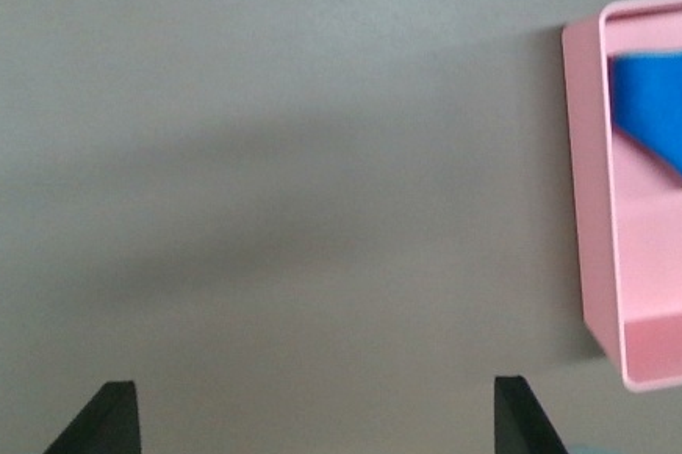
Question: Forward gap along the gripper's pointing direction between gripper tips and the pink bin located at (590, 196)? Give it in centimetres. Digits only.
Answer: 37.5

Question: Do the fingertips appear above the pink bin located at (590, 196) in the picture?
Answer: no

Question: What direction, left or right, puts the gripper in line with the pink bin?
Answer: right

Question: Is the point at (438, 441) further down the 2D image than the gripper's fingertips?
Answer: yes

